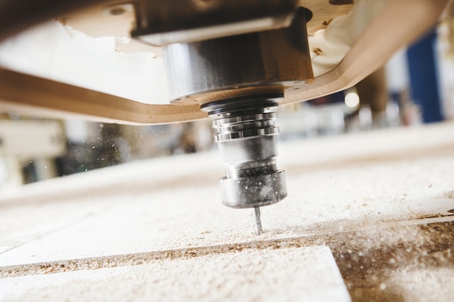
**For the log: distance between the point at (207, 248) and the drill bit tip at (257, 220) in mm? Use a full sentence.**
The point at (207, 248) and the drill bit tip at (257, 220) are 50 mm apart.

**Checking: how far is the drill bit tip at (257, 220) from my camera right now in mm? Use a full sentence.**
The camera sees the drill bit tip at (257, 220) at a depth of 475 mm.

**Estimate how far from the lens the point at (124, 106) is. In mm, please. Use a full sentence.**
In this image, the depth of the point at (124, 106) is roughly 516 mm.

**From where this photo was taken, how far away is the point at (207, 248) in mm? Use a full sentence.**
In camera coordinates, the point at (207, 248) has a depth of 462 mm.

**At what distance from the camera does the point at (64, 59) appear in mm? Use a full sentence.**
The range from the camera to the point at (64, 59) is 500 mm.

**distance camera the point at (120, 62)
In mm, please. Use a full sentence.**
In camera coordinates, the point at (120, 62) has a depth of 549 mm.

